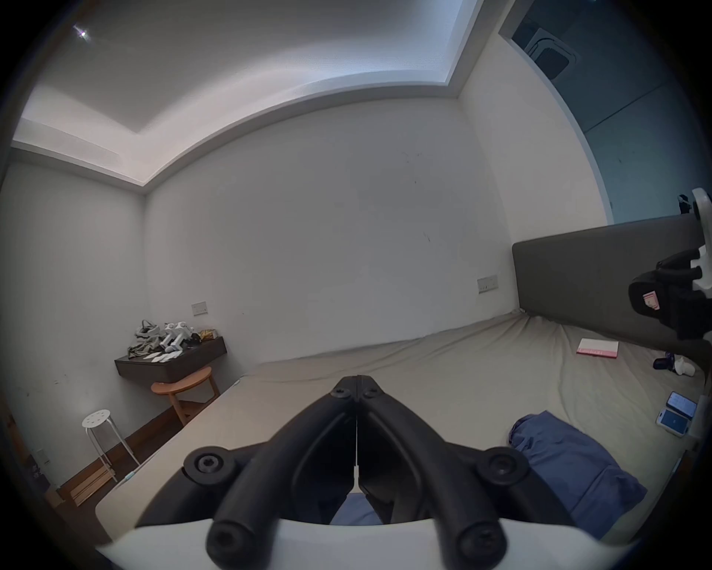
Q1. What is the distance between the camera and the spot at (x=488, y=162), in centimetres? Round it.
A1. The distance from the camera to the spot at (x=488, y=162) is 125 centimetres.

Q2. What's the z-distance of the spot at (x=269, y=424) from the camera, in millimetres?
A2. The distance between the lens and the spot at (x=269, y=424) is 667 millimetres.

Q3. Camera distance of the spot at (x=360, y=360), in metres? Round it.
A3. The camera sees the spot at (x=360, y=360) at a depth of 1.17 metres.

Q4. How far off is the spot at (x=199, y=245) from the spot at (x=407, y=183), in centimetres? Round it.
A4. The segment joining the spot at (x=407, y=183) and the spot at (x=199, y=245) has a length of 166 centimetres.

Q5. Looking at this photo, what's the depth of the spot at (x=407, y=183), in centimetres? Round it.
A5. From the viewpoint of this photo, the spot at (x=407, y=183) is 130 centimetres away.

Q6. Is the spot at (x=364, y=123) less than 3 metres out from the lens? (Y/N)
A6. Y.

